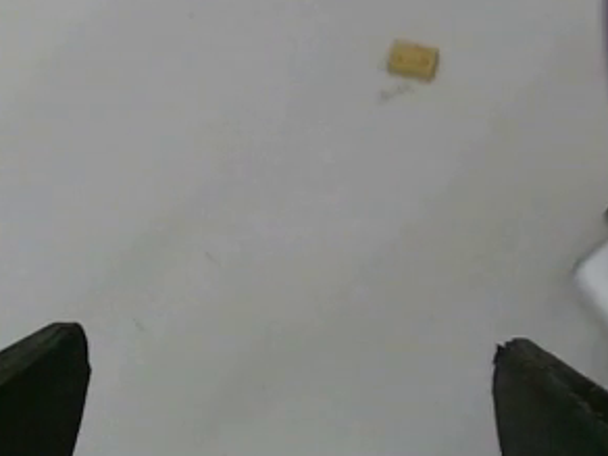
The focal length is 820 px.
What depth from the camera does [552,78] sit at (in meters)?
0.575

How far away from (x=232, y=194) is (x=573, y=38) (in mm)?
269

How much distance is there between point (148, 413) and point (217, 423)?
0.044m

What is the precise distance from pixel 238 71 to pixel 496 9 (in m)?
0.196

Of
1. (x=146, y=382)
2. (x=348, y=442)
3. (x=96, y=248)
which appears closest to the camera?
(x=348, y=442)

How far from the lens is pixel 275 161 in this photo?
1.868 feet

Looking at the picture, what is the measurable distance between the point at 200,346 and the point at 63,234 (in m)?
0.131

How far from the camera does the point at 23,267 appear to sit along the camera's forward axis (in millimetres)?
554

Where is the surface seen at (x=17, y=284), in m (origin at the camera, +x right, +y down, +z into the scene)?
(-0.191, 0.038, 0.548)

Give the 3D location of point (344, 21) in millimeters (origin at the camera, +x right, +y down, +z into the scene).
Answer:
(31, -154, 617)

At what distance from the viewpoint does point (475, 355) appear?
492mm

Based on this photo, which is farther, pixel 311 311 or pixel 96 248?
pixel 96 248

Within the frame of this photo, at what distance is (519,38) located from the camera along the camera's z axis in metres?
0.594

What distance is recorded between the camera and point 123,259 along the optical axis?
54.8 centimetres

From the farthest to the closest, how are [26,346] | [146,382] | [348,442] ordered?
[146,382], [348,442], [26,346]

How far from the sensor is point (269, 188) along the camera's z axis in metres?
0.560

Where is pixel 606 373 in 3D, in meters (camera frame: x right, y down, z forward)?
(0.180, 0.087, 0.478)

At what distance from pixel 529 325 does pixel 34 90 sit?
0.397m

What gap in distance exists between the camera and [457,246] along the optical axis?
0.526 meters

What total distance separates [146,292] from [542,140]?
28.3 cm

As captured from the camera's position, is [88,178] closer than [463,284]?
No

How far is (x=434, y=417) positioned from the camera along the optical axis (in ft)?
1.569
